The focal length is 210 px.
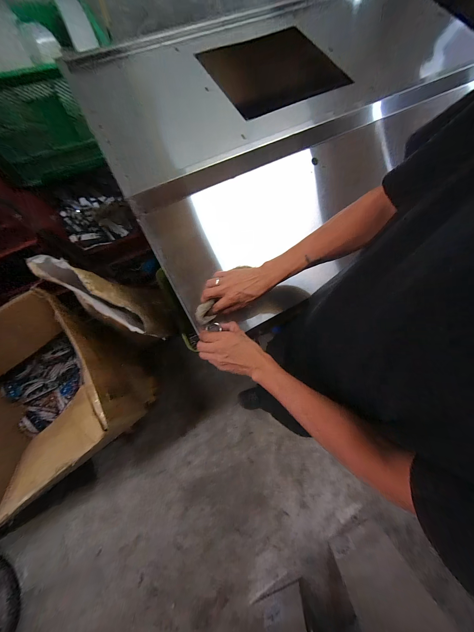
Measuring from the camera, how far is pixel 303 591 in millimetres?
1049

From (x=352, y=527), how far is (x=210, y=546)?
726 mm

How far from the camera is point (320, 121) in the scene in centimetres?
50.1

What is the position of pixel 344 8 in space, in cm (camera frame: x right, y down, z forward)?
(36.1, -102.9, 71.9)

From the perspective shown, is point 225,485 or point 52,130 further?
point 225,485

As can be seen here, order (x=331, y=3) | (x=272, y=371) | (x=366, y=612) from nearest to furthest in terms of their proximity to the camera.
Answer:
(x=272, y=371), (x=331, y=3), (x=366, y=612)

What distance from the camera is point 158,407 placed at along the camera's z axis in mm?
1195

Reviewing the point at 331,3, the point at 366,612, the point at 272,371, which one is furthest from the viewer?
the point at 366,612

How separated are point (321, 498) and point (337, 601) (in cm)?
40.2

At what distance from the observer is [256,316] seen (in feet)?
1.774

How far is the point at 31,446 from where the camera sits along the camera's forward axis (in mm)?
755

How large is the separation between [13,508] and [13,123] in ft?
3.836

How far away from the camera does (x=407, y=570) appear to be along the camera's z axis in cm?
95.8

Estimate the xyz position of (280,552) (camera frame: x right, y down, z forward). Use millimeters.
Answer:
(215, 1175, 1068)

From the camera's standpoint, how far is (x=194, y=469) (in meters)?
1.173

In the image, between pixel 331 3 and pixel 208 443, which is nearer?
pixel 331 3

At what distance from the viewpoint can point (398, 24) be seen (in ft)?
2.664

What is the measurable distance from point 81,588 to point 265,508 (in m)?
0.938

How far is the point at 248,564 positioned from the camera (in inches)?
41.86

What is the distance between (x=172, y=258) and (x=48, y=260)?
0.592 m

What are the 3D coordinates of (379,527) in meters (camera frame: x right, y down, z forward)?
(0.699, 1.040, 1.056)

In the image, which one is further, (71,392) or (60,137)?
(71,392)

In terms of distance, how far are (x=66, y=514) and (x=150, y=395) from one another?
68.6 centimetres
